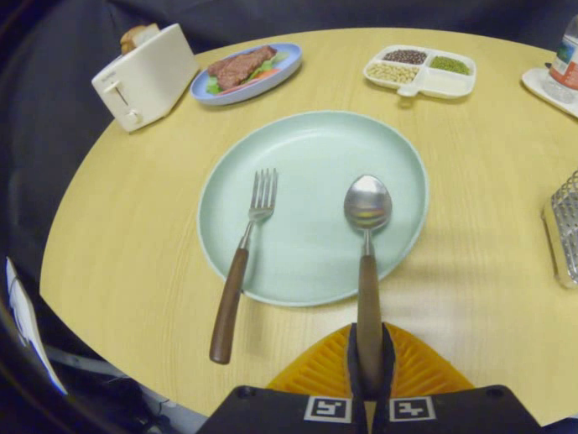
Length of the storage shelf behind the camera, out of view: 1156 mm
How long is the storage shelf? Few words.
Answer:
1156 mm
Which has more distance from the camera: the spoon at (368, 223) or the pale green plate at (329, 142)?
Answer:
the pale green plate
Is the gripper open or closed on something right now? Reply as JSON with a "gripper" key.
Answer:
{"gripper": "closed"}
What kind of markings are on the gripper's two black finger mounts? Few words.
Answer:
Black-and-white square tags
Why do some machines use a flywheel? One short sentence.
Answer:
A flywheel stores rotational energy and smooths out changes in speed.
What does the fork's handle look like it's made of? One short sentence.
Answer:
It looks like dark brown wood.
